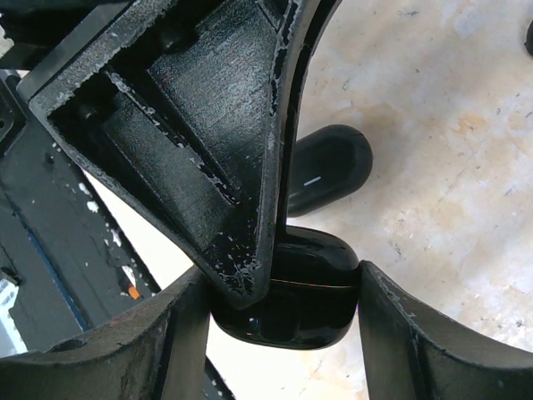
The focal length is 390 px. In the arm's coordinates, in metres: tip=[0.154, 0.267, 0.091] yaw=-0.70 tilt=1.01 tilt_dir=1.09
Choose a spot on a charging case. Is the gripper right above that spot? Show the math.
Charging case: pixel (303, 309)
Where the gripper would land: (287, 270)
Gap right in the image ≈ 0.011 m
Gap up in the image ≈ -0.013 m
Image right, in the arm's axes = (cos(yaw), sin(yaw)) = (cos(-0.70), sin(-0.70)) = (0.765, -0.644)
Image up, in the arm's axes = (-sin(yaw), cos(yaw)) = (0.644, 0.765)
Move = gap right × image right + gap up × image up = 0.011 × (0.765, -0.644) + (-0.013) × (0.644, 0.765) = (0.000, -0.017) m
New position = tip + move = (0.154, 0.267) + (0.000, -0.017) = (0.154, 0.250) m
Length of the move = √(0.000² + (-0.017)²) = 0.017 m
Lined up (within 0.02 m)? 0.017 < 0.02, so yes
